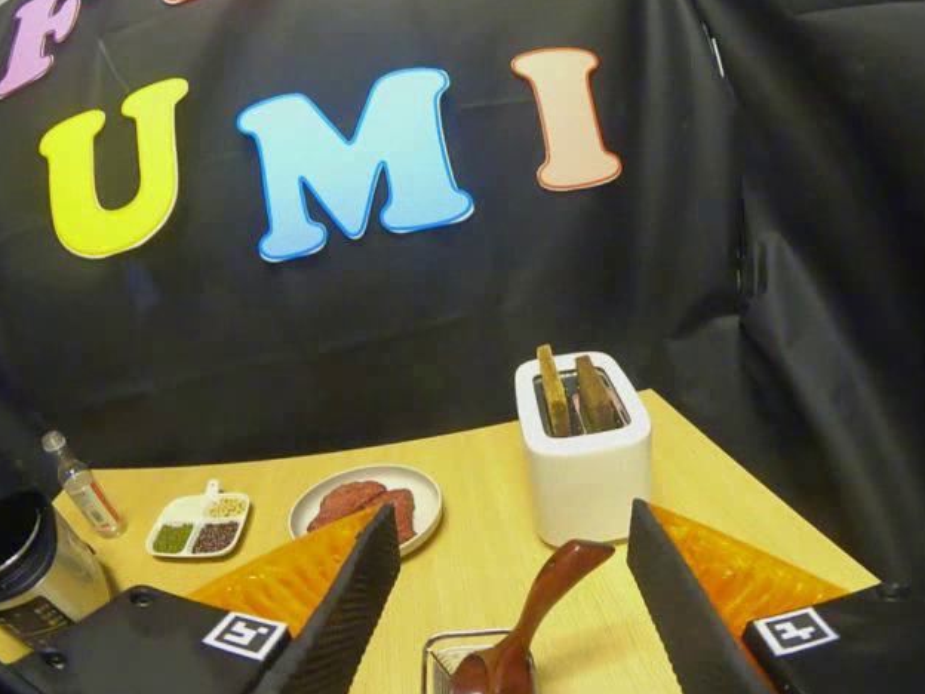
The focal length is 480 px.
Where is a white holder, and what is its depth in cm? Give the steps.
Location: (590, 470)
Edge pixels: (528, 457), (650, 439)
Size in pixels = sqrt((650 - 528)^2 + (457 - 439)^2) = 123 px
True size ≈ 11.2 cm
Depth = focal length * true size / size in pixels = 480 * 11.2 / 123 = 43.7 cm
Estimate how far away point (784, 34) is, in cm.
62.5
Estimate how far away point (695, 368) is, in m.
0.922
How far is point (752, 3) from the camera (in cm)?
65.5
